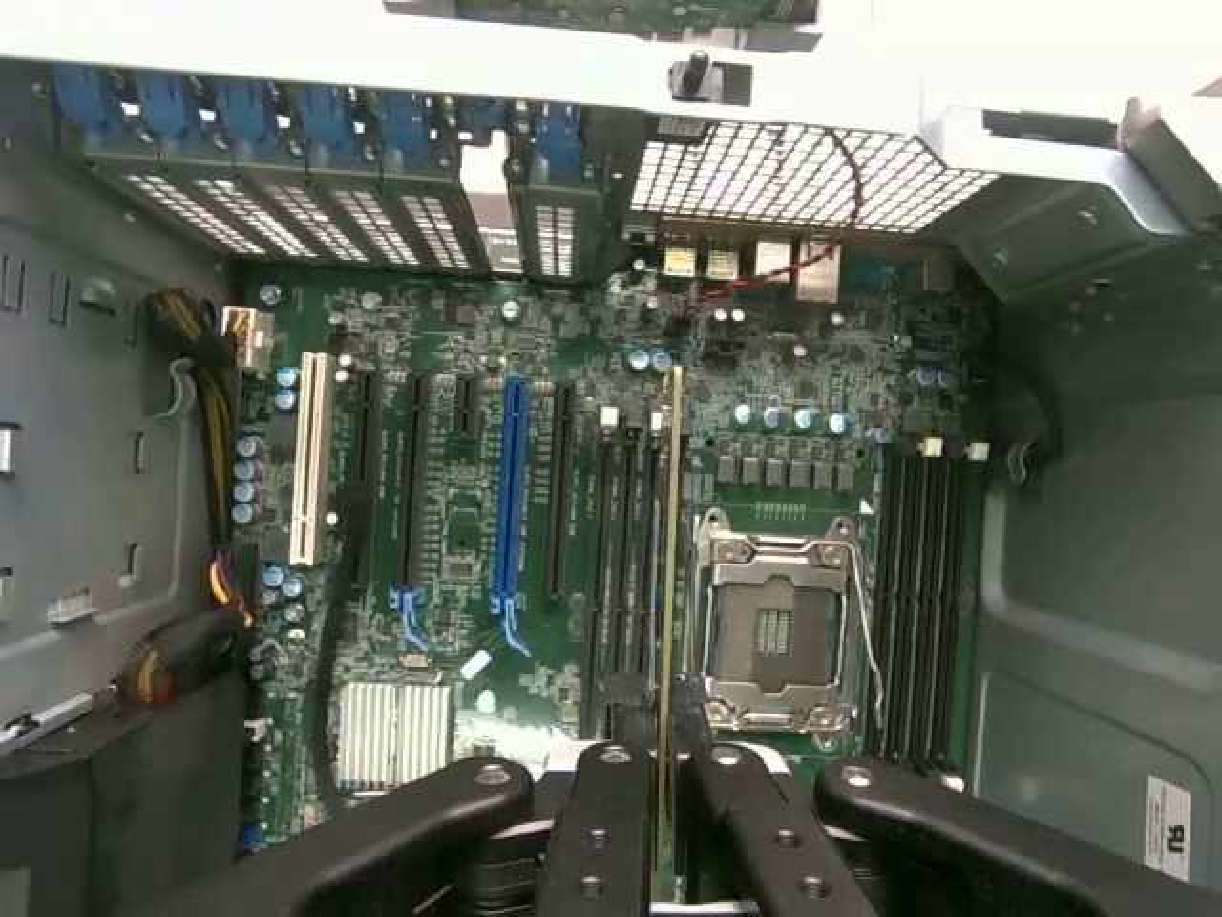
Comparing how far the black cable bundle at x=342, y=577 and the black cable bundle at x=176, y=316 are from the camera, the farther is the black cable bundle at x=342, y=577.
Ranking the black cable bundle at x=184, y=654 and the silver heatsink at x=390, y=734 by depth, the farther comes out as the silver heatsink.
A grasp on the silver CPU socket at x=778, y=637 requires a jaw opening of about 7 cm.
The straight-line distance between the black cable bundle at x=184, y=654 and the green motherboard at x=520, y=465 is 14 cm.
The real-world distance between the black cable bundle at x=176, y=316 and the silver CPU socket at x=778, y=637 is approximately 26 cm.
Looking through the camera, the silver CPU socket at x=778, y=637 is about 33 cm away.
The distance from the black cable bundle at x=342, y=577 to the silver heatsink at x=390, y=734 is 7 cm.
